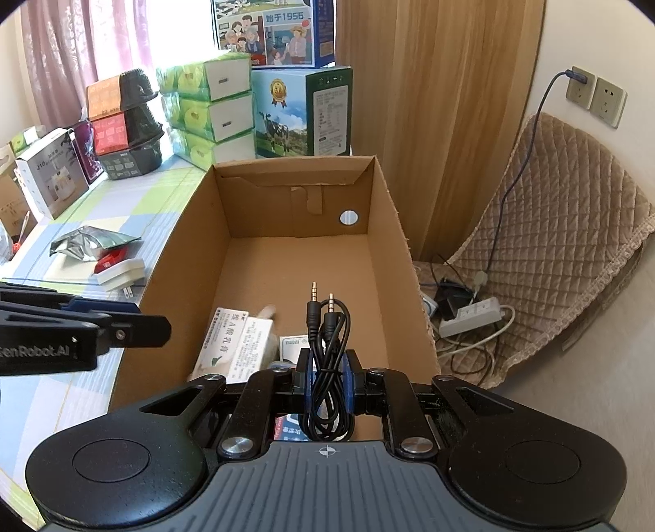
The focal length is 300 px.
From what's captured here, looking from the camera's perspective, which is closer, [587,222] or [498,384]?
[587,222]

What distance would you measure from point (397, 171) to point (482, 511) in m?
0.798

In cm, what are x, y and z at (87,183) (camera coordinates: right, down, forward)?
(-61.0, -25.5, 57.9)

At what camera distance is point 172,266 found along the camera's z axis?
0.860ft

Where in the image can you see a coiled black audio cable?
(328, 356)

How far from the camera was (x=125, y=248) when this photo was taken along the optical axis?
16.65 inches

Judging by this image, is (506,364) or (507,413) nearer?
(507,413)

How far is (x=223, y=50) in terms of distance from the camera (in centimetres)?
43.5

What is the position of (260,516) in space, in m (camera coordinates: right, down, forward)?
(-0.010, 0.037, 0.038)

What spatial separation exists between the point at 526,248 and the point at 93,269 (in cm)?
85.1

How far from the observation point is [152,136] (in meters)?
0.558

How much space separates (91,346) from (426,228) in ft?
2.983

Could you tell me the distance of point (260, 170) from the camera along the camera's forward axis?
0.360m

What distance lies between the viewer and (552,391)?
1.780 feet

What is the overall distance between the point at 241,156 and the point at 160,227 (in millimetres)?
213

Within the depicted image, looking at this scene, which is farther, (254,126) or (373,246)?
(254,126)

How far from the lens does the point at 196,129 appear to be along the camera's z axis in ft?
1.691

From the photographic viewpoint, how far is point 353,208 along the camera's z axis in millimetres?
412
